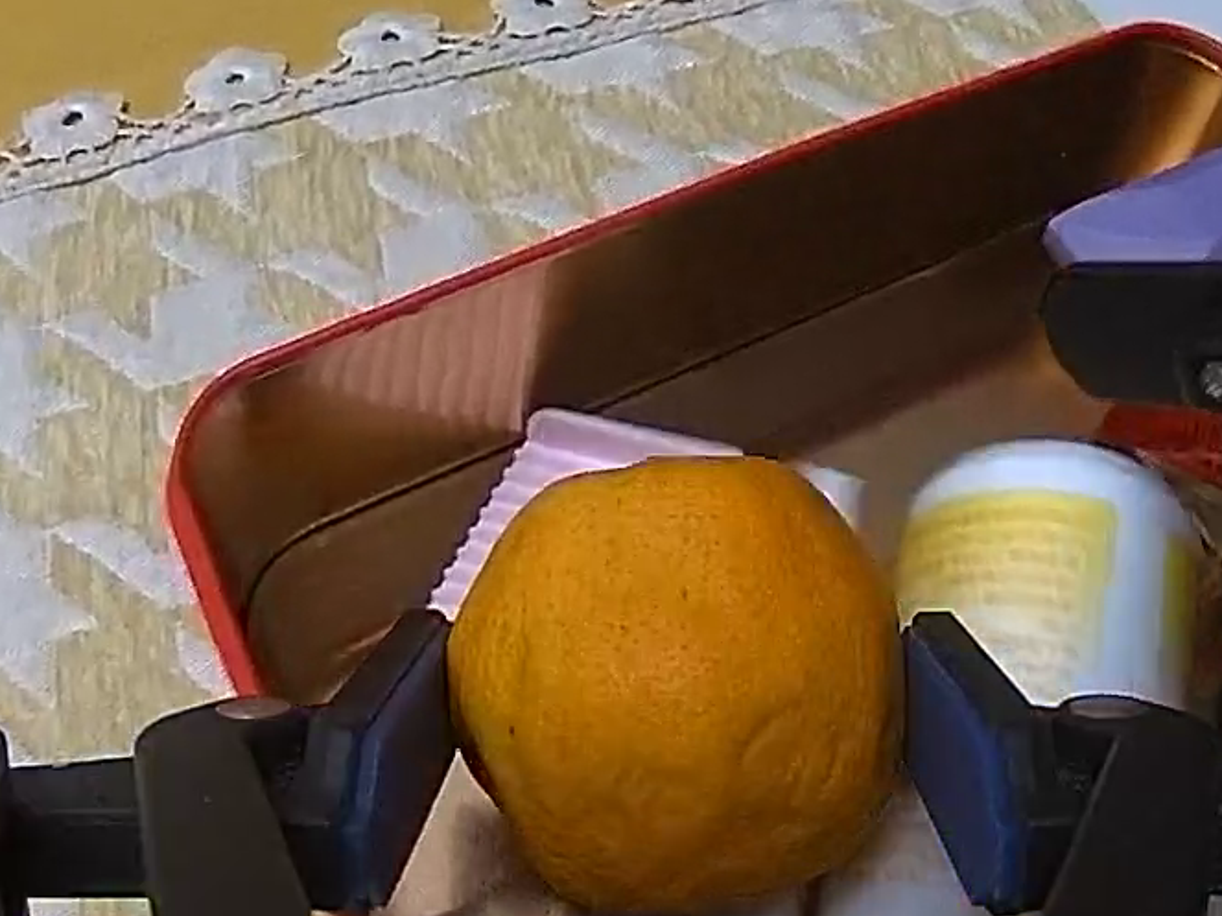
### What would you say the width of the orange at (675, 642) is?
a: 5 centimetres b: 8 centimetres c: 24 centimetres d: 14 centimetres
a

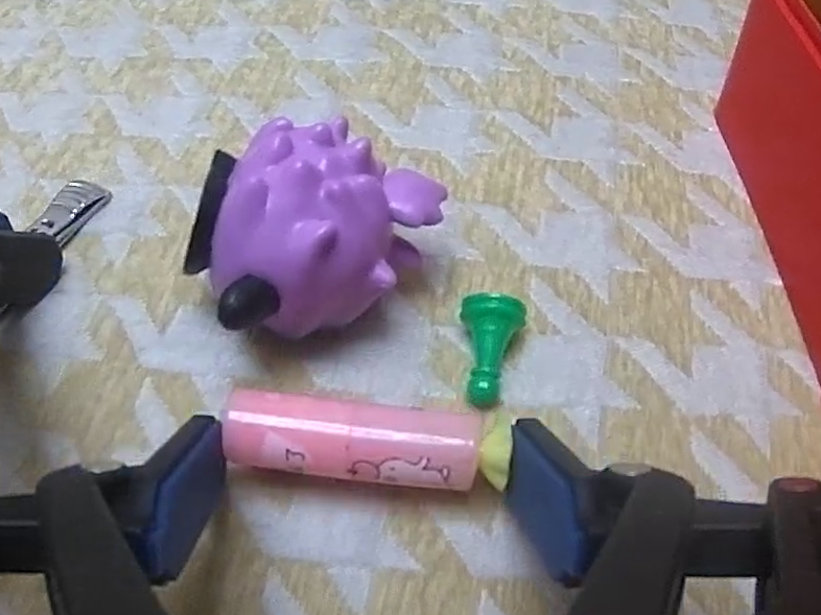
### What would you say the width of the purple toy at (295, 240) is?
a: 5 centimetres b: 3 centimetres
a

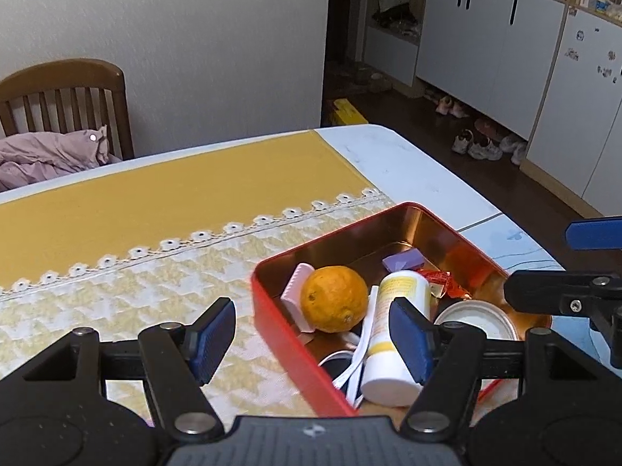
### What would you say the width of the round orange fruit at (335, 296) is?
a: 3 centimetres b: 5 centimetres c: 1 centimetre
b

